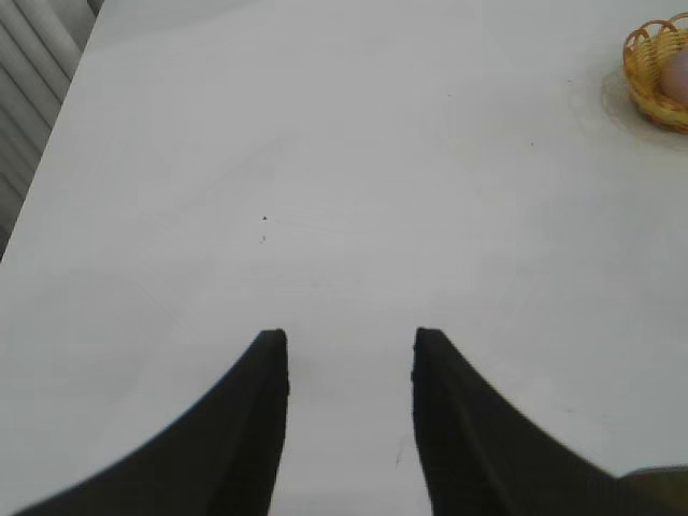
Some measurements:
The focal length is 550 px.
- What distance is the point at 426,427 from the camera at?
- approx. 10.8 centimeters
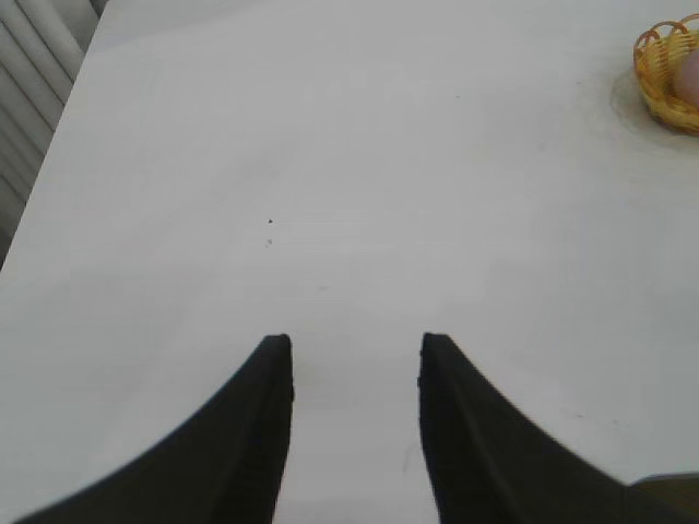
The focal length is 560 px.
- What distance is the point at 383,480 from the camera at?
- approx. 31.1 centimeters
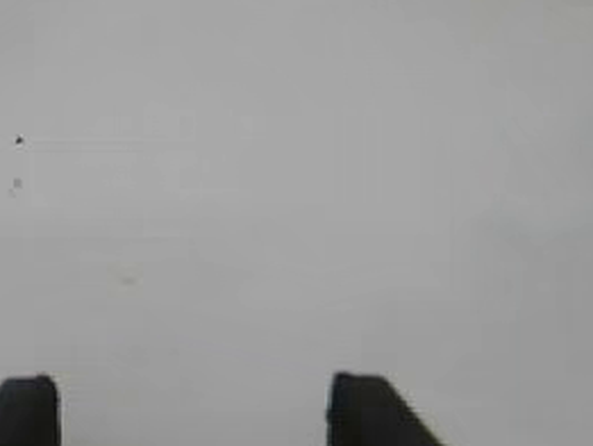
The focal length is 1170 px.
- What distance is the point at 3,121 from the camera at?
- approx. 41.9 centimeters
